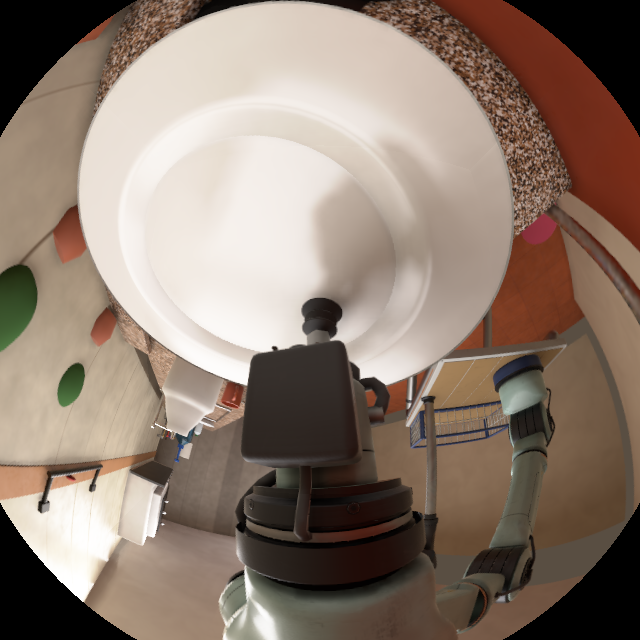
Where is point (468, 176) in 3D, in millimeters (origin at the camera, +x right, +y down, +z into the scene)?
(51, -50, 53)

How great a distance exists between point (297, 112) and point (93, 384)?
100.3cm

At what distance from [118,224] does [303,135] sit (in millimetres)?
110

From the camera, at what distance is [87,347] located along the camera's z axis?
1.396 ft

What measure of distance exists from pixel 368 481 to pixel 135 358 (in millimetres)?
1328

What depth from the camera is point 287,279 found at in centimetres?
11.6

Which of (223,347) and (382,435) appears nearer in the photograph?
(223,347)

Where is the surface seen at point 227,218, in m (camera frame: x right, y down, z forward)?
(-0.043, -0.048, 0.090)

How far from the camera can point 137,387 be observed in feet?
3.424

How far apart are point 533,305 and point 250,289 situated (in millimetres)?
2406

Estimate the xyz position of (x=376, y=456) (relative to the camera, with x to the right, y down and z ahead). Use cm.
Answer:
(122.3, 295.4, 407.8)

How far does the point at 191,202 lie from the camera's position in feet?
0.274

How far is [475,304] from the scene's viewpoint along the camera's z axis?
96mm

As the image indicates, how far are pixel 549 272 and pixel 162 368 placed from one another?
9.318 feet

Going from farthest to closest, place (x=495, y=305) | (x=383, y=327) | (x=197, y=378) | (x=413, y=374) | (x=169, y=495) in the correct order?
(x=169, y=495) > (x=495, y=305) > (x=197, y=378) > (x=413, y=374) > (x=383, y=327)

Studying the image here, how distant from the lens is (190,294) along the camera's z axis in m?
0.134

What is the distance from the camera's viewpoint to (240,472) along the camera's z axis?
2.876 meters

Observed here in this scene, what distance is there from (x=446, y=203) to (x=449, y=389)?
0.691 metres

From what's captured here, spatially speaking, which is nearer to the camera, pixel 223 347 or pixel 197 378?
pixel 223 347

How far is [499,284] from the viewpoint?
0.083 m

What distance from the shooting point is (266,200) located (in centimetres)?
8.3

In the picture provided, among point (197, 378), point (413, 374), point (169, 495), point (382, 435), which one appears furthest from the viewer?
point (382, 435)

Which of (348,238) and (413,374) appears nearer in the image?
(348,238)
